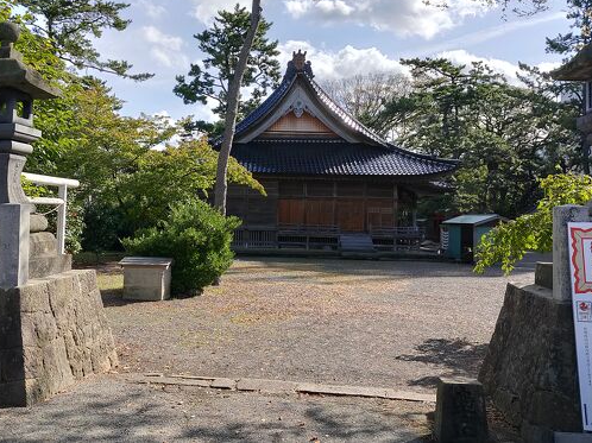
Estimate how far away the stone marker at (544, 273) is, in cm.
463.3
